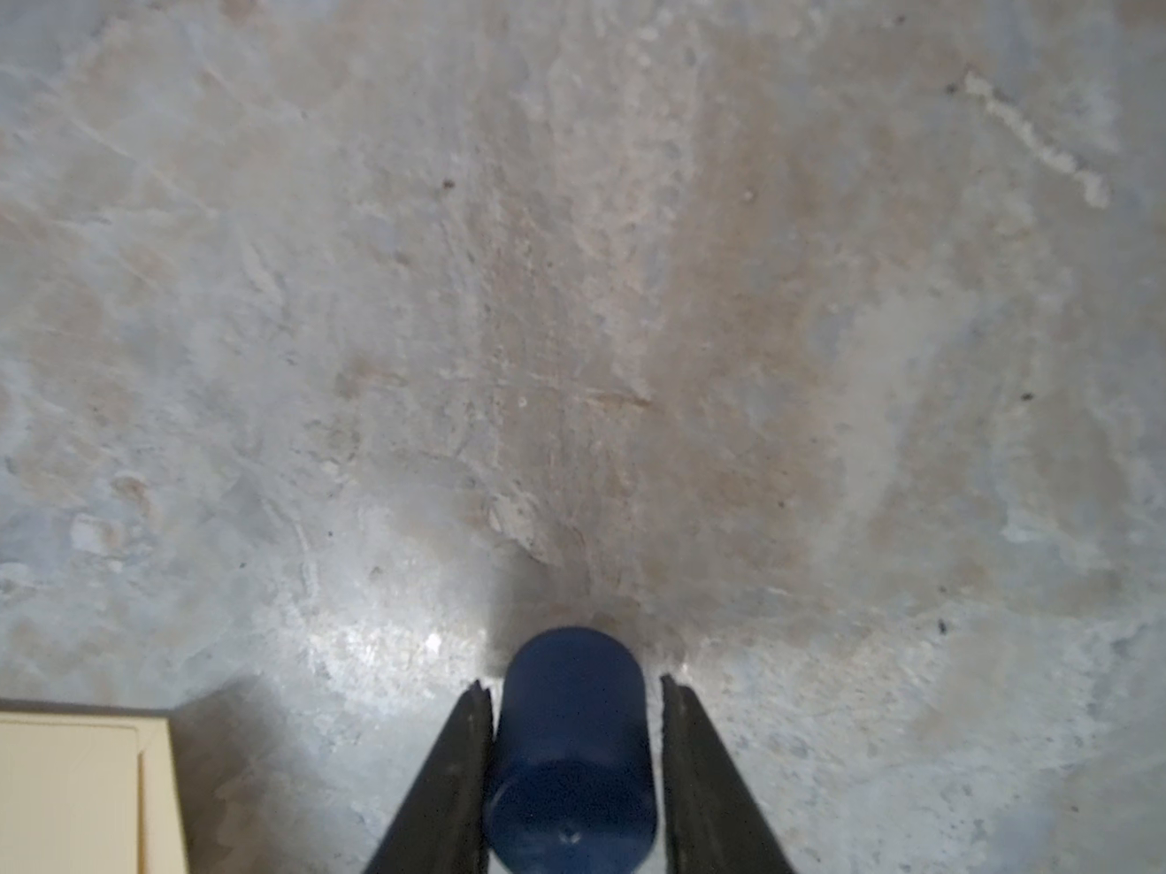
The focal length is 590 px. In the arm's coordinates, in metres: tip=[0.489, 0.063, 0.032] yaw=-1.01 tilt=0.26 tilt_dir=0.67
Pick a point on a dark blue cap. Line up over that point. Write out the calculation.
Dark blue cap: at (573, 731)
Going straight down, the gripper lands at: (570, 726)
Error right in the image ≈ 0.001 m
Error up in the image ≈ 0.007 m
Image right, in the arm's axes = (cos(yaw), sin(yaw)) = (cos(-1.01), sin(-1.01)) = (0.532, -0.847)
Image up, in the arm's axes = (-sin(yaw), cos(yaw)) = (0.847, 0.532)
Move = error right × image right + error up × image up = 0.001 × (0.532, -0.847) + 0.007 × (0.847, 0.532) = (0.006, 0.003) m
Goal = tip + move = (0.489, 0.063) + (0.006, 0.003) = (0.495, 0.066) m
Distance to move = √(0.006² + 0.003²) = 0.007 m
Lined up before the move (within 0.02 m)? 0.007 < 0.02, so yes
